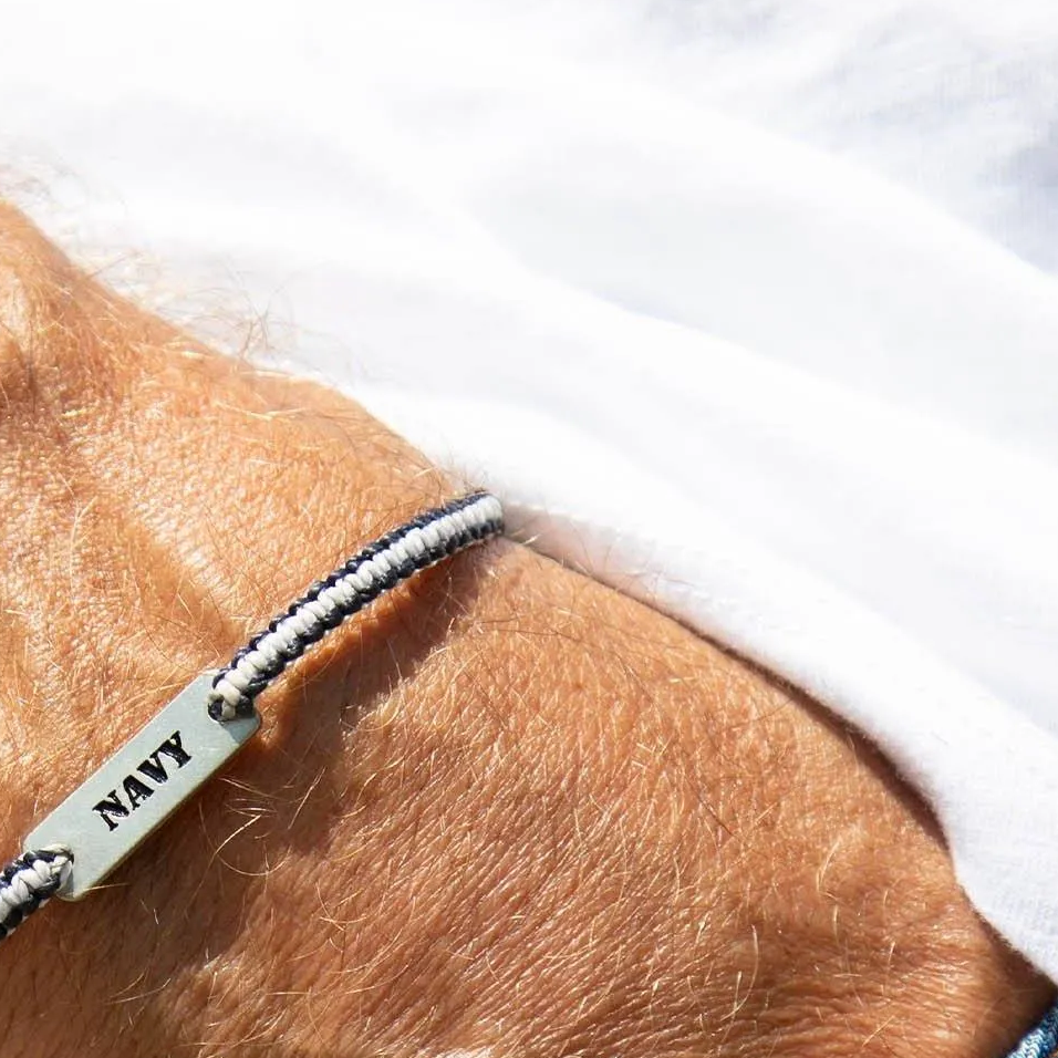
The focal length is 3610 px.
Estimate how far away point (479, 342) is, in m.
0.36
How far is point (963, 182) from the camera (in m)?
0.35
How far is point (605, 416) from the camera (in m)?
0.36
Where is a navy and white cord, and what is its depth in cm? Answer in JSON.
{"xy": [178, 751], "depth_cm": 33.3}
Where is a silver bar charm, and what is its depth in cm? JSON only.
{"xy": [141, 785], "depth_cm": 33.3}
